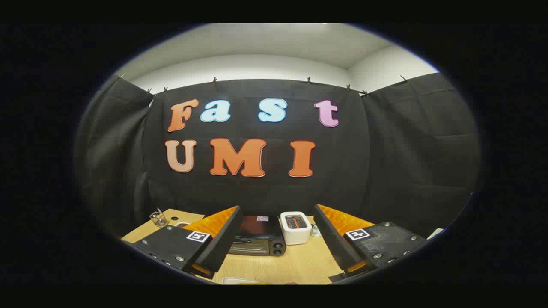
Operator: In this picture, how far from the camera is the toaster oven at 258,239 in inches?
Robot: 19.5
Operator: how far away is the spot at 367,173 from the camera in this shot
[inches]
Robot: 40.5
Operator: At what distance from the camera does the spot at 257,146 appear in inches?
Robot: 37.6
